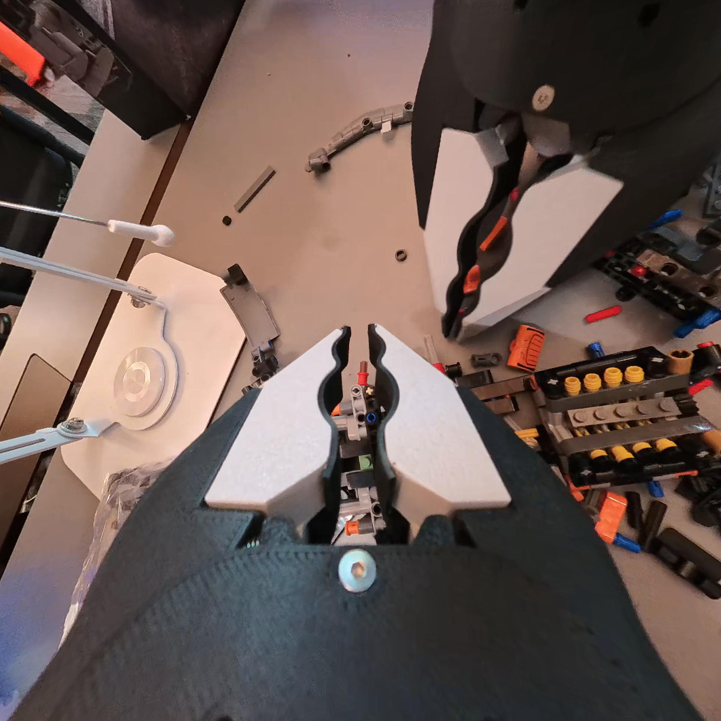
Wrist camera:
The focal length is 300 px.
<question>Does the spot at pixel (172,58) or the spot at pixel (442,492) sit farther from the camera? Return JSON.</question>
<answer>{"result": "spot at pixel (172,58)"}</answer>
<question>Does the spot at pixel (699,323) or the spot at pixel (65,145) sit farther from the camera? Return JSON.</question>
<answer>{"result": "spot at pixel (65,145)"}</answer>
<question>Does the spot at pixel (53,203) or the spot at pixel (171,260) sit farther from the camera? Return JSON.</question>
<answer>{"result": "spot at pixel (53,203)"}</answer>
